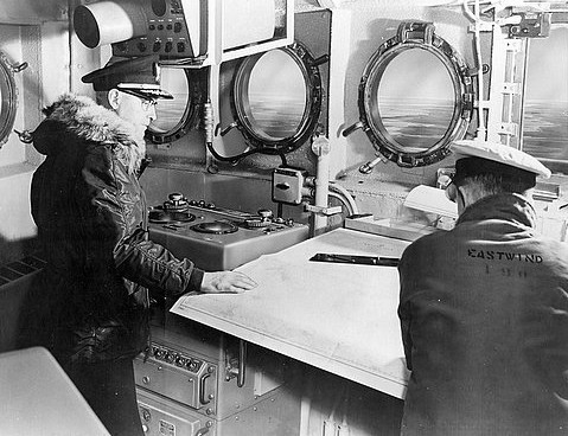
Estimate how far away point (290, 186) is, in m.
2.295
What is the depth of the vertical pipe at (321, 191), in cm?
223.6
